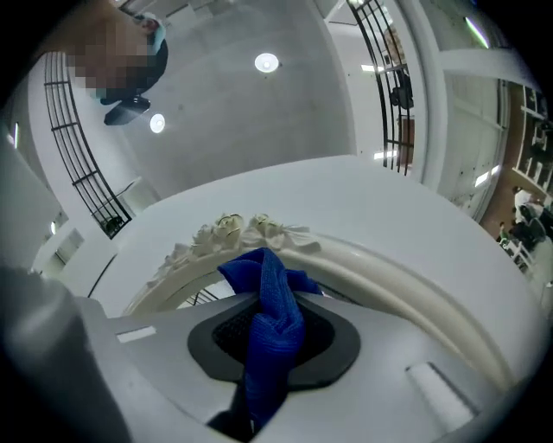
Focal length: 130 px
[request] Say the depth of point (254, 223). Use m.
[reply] It's roughly 0.186 m from the lens.
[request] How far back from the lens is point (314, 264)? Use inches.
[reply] Somewhere near 5.1 in.
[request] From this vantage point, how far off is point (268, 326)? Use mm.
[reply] 65 mm from the camera.
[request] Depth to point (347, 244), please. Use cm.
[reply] Close to 12.9 cm.
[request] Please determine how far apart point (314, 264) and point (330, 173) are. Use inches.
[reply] That's roughly 15.7 in.
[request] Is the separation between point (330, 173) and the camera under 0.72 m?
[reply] yes
